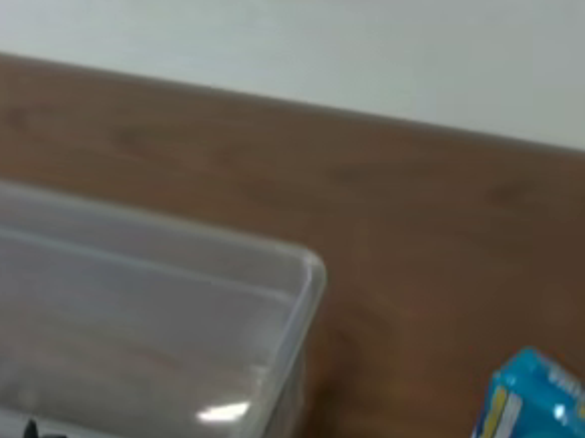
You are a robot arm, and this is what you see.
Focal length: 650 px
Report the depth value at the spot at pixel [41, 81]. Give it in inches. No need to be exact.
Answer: 27
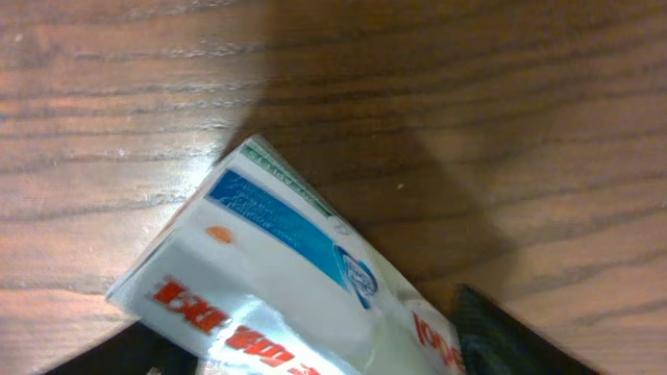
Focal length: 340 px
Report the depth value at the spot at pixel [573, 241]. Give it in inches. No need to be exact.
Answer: 4
